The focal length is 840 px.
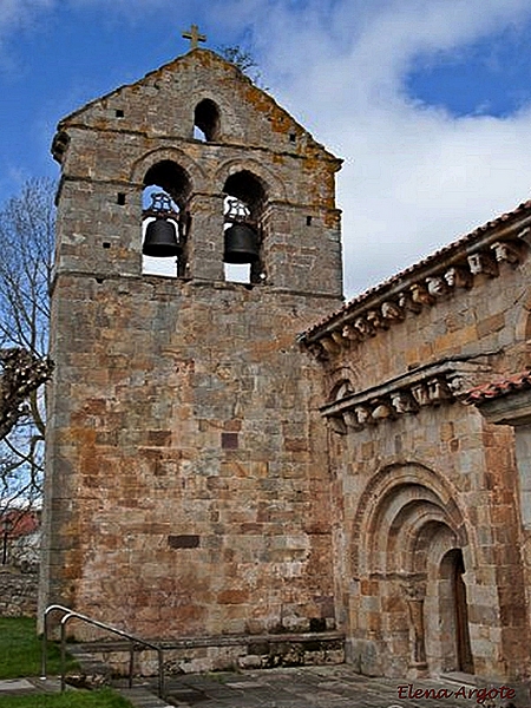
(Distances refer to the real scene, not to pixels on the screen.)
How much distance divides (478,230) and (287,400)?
436 centimetres

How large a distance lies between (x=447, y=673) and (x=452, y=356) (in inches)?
149

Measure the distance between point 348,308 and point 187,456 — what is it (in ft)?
9.57

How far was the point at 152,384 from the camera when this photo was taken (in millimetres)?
11328

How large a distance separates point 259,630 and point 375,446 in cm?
296

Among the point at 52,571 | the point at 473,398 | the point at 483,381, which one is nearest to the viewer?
the point at 473,398

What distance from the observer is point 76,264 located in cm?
1137

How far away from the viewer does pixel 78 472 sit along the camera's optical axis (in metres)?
10.7

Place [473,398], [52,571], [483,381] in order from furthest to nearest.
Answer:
[52,571]
[483,381]
[473,398]

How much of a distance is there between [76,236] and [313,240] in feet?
11.6

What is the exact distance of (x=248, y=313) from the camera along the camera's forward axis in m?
12.0

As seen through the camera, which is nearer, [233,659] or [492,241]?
[492,241]

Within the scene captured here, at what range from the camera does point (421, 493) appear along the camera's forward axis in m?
9.58

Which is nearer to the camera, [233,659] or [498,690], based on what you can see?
[498,690]

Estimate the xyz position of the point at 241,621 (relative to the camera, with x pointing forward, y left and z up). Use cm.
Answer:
(1099, 32, -350)

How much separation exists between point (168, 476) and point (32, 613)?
483cm

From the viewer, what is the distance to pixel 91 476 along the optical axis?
1075 centimetres

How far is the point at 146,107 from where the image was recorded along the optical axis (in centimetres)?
1243

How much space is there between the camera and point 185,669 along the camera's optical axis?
412 inches

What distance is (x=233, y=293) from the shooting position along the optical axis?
39.5ft

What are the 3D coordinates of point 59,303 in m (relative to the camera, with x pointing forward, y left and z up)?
(11.16, 2.74, 0.67)

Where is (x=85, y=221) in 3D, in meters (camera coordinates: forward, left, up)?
(11.61, 2.49, 1.83)

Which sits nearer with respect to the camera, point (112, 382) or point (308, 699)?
point (308, 699)
